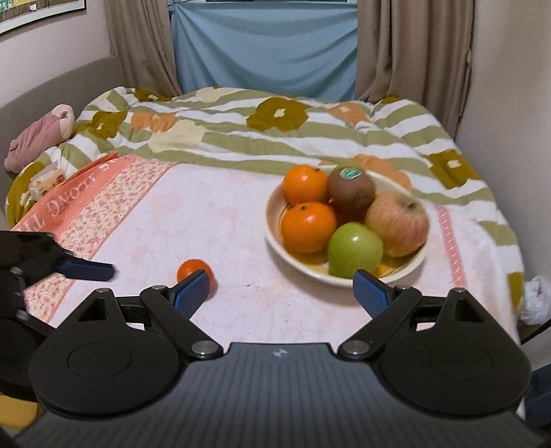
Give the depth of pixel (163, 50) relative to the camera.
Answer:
124.9 centimetres
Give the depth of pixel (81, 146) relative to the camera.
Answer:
81.1 centimetres
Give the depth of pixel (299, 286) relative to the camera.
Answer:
25.3 centimetres
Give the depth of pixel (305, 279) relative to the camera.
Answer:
25.9 centimetres
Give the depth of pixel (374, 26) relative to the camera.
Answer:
92.6 centimetres
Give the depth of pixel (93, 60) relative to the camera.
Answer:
109.2 centimetres
